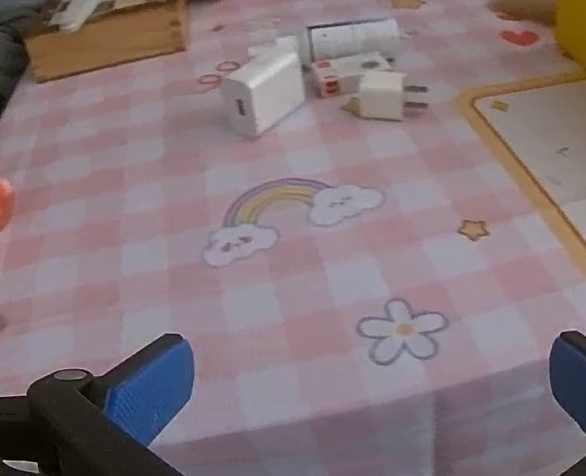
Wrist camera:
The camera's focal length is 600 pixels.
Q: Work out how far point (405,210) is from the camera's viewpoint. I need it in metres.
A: 0.328 metres
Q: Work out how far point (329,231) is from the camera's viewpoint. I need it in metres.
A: 0.323 metres
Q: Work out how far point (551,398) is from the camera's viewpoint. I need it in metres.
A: 0.261 metres
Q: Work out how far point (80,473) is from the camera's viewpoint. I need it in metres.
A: 0.078 metres
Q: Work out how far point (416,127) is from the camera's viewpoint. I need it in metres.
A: 0.385 metres
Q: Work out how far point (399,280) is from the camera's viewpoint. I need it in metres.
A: 0.290 metres
